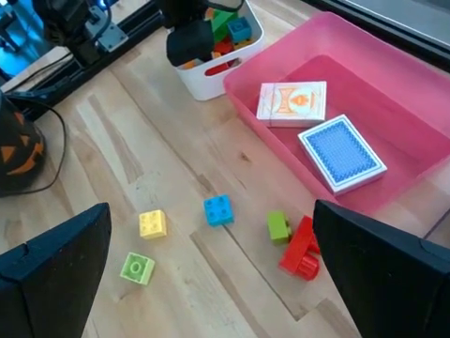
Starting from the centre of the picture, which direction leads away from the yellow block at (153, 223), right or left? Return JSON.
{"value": "right"}
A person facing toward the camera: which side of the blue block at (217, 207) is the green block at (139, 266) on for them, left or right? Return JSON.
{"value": "right"}
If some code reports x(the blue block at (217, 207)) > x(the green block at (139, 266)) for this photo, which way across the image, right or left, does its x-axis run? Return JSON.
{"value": "right"}
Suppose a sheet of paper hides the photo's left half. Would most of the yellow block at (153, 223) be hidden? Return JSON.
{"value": "yes"}
